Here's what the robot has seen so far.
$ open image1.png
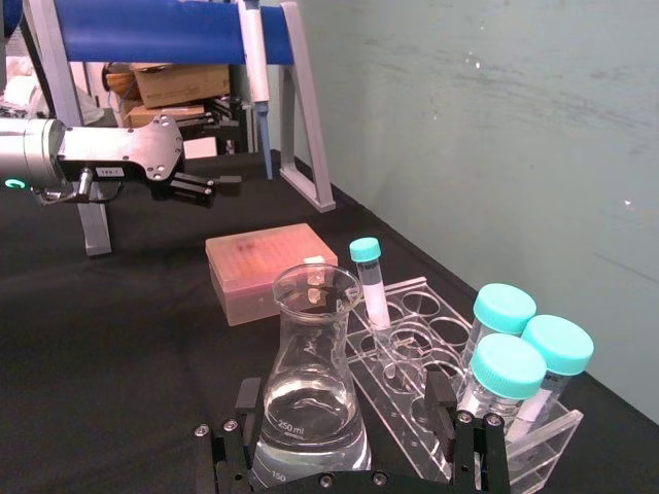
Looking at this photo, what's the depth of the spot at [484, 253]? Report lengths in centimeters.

78.1 cm.

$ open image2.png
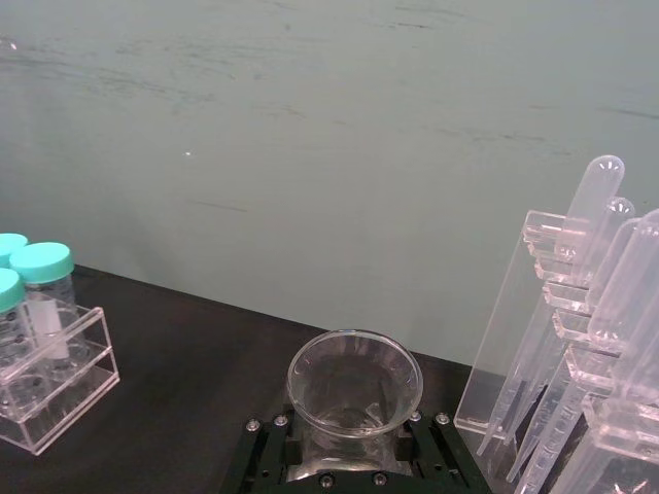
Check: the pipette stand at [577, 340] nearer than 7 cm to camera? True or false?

False.

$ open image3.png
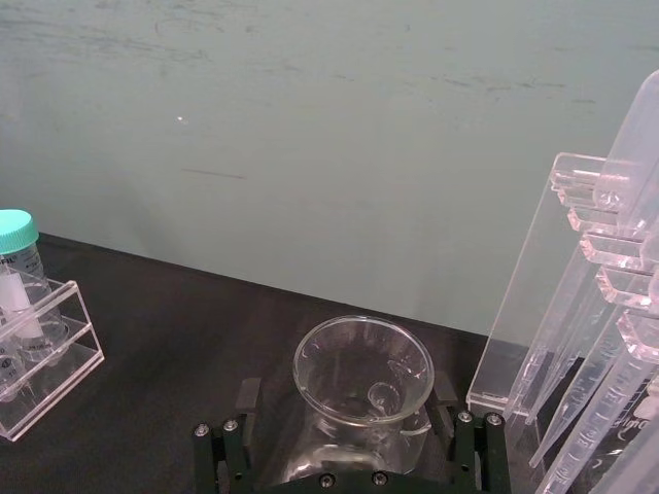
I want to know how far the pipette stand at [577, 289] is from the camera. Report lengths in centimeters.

18.6 cm.

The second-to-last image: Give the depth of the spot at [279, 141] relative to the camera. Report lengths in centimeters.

61.5 cm.

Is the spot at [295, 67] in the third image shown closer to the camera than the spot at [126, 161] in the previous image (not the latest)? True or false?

True.

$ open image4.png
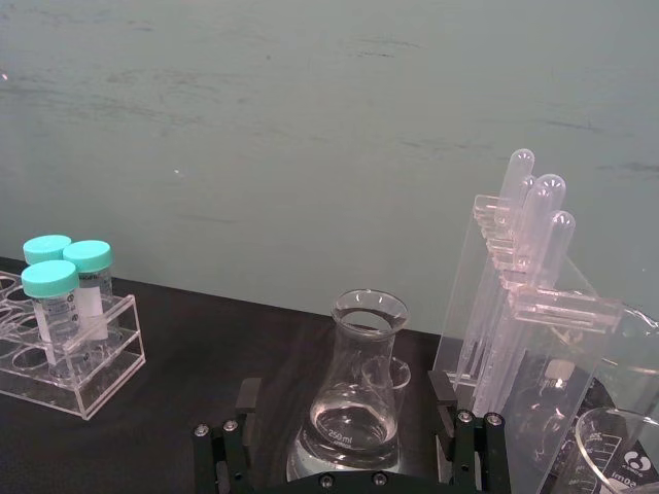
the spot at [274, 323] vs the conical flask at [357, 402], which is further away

The spot at [274, 323].

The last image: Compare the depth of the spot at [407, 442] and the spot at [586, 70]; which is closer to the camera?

The spot at [407, 442].

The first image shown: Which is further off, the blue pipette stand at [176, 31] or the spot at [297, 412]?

The blue pipette stand at [176, 31].

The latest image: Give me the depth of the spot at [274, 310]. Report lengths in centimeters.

47.2 cm.

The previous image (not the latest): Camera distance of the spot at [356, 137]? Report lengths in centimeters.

56.2 cm.

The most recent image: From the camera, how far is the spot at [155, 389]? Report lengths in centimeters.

35.5 cm.

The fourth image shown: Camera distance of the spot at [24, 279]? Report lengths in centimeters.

27.8 cm.

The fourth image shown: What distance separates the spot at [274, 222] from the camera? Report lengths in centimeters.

73.7 cm.

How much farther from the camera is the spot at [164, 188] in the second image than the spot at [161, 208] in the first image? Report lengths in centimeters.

13.4 cm.

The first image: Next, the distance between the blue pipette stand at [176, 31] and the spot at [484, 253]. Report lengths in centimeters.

62.9 cm.

